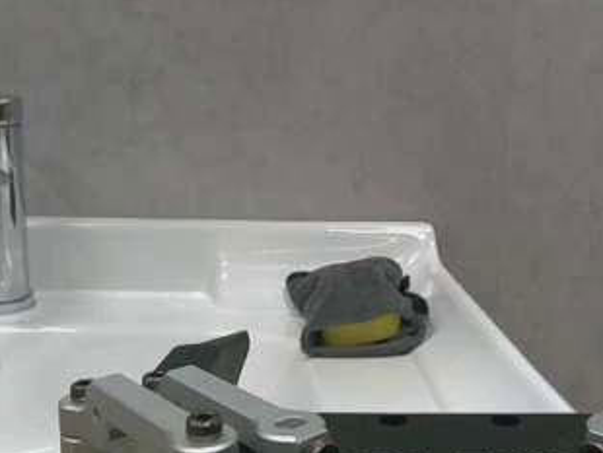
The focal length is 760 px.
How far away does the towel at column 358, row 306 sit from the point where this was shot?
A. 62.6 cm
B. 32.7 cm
A.
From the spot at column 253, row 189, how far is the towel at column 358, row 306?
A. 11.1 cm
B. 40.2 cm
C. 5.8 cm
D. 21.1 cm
D.
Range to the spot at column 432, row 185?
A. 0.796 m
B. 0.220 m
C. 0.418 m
A.
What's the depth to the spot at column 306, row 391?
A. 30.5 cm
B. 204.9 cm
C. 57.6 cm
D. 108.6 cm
C.
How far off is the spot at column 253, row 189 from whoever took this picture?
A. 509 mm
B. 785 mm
B.
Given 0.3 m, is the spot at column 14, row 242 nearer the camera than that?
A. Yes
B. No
B.
